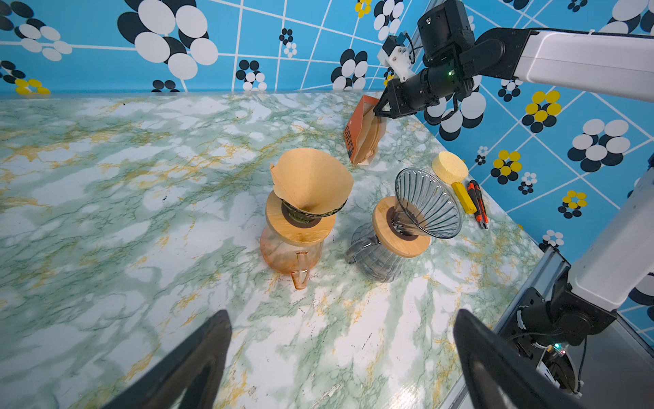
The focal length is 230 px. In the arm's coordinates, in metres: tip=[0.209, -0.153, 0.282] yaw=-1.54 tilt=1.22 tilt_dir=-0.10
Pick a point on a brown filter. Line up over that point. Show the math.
Brown filter: pixel (310, 181)
Spot straight below the gripper: (266, 380)
Offset right in the picture ≈ 0.007 m
Offset up in the picture ≈ 0.199 m
Picture right, in the arm's axes = (cos(yaw), sin(yaw)) = (cos(-1.54), sin(-1.54)) = (0.031, -1.000)
Picture up, in the arm's axes = (-sin(yaw), cos(yaw)) = (1.000, 0.031)
Move = offset right · picture right + offset up · picture up = 0.007 · (0.031, -1.000) + 0.199 · (1.000, 0.031) = (0.199, -0.001) m
Target = tip + move = (0.209, -0.153) + (0.199, -0.001) = (0.408, -0.154) m
Distance to move = √(0.199² + (-0.001)²) = 0.199 m
Lined up before the move (within 0.02 m)? 0.199 ≥ 0.02, so no
